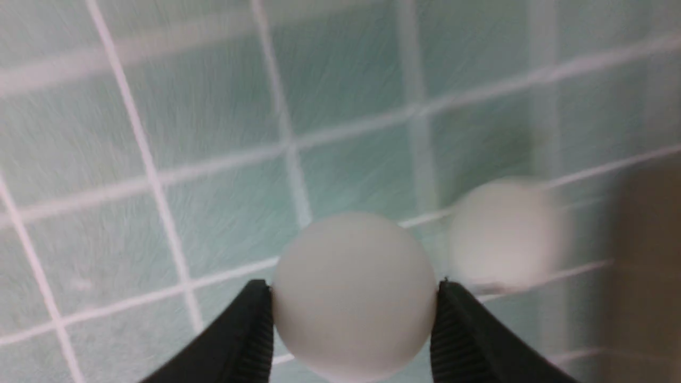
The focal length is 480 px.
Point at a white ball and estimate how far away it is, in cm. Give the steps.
Position in the image: (355, 283)
Opposite edges: (273, 297), (435, 297)
Apparent size = 435 − 273 = 162 px
Real size ≈ 3.7 cm
Distance = focal length × real size / apparent size = 480 × 3.7 / 162 = 11.0 cm
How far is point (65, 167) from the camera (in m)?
0.15
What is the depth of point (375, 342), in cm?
10.2
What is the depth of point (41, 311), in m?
0.16
